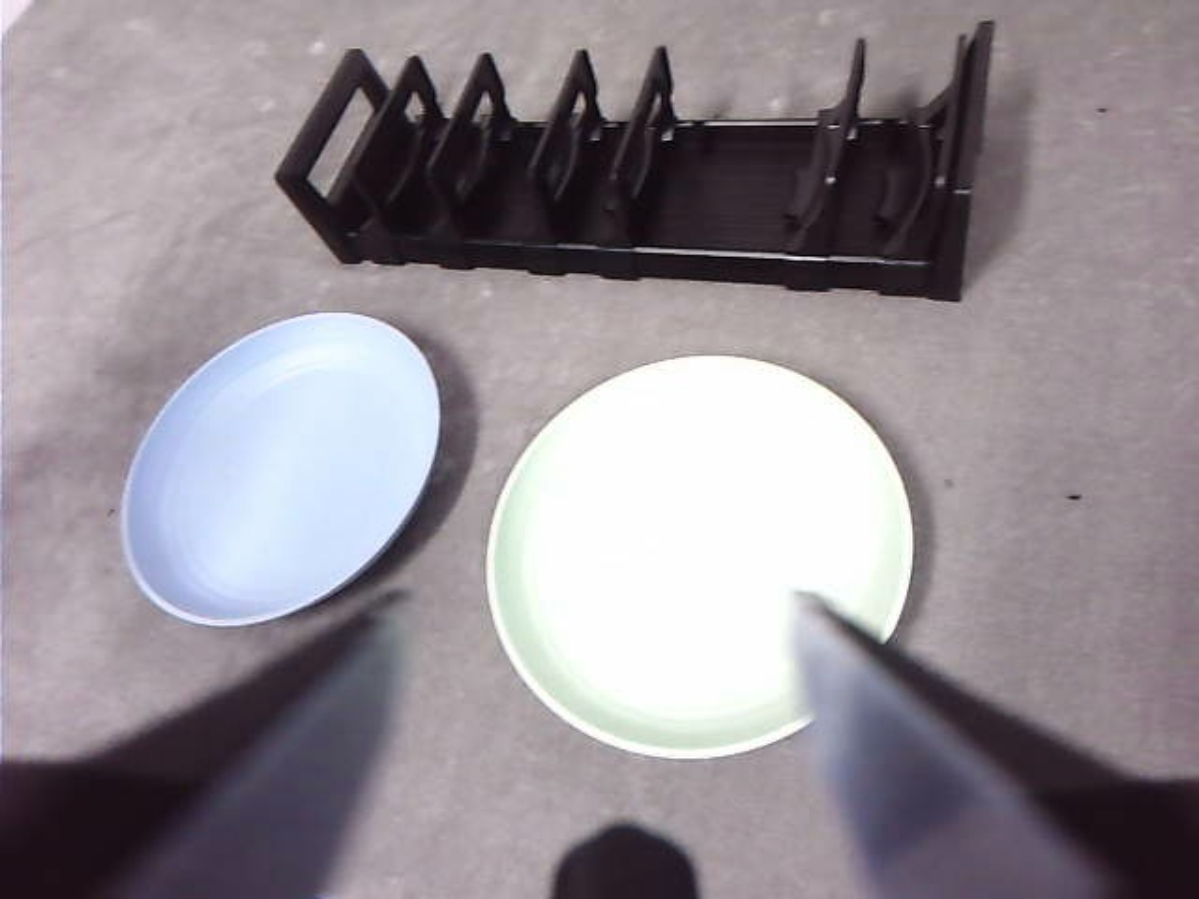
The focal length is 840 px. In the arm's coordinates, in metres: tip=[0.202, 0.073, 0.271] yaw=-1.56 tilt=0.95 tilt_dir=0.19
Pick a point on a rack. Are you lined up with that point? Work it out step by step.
Rack: pixel (838, 197)
Spot straight below the gripper: (760, 840)
Error right in the picture: about 0.074 m
Error up in the picture: about 0.331 m
Picture right, in the arm's axes = (cos(yaw), sin(yaw)) = (cos(-1.56), sin(-1.56)) = (0.011, -1.000)
Picture up, in the arm's axes = (-sin(yaw), cos(yaw)) = (1.000, 0.011)
Move = error right * picture right + error up * picture up = 0.074 * (0.011, -1.000) + 0.331 * (1.000, 0.011) = (0.332, -0.070) m
New position = tip + move = (0.202, 0.073) + (0.332, -0.070) = (0.534, 0.003) m
Distance to move = sqrt(0.332^2 + (-0.070)^2) = 0.339 m
Lined up (within 0.02 m)? 0.339 >= 0.02, so no
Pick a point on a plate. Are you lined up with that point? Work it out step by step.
Plate: pixel (701, 487)
Spot straight below the gripper: (760, 840)
Error right in the picture: about -0.015 m
Error up in the picture: about 0.163 m
Picture right, in the arm's axes = (cos(yaw), sin(yaw)) = (cos(-1.56), sin(-1.56)) = (0.011, -1.000)
Picture up, in the arm's axes = (-sin(yaw), cos(yaw)) = (1.000, 0.011)
Move = error right * picture right + error up * picture up = -0.015 * (0.011, -1.000) + 0.163 * (1.000, 0.011) = (0.163, 0.017) m
New position = tip + move = (0.202, 0.073) + (0.163, 0.017) = (0.365, 0.090) m
Distance to move = sqrt(0.163^2 + 0.017^2) = 0.164 m
Lined up (within 0.02 m)? 0.164 >= 0.02, so no
